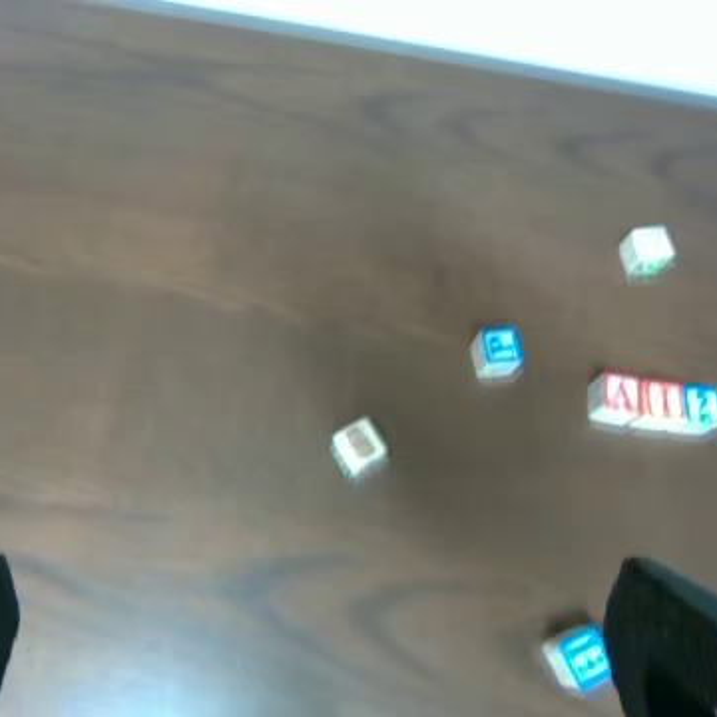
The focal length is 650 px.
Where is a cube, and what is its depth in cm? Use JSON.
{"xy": [361, 449], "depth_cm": 47.8}
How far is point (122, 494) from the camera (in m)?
0.49
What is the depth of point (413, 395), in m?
0.53
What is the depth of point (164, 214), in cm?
58.8
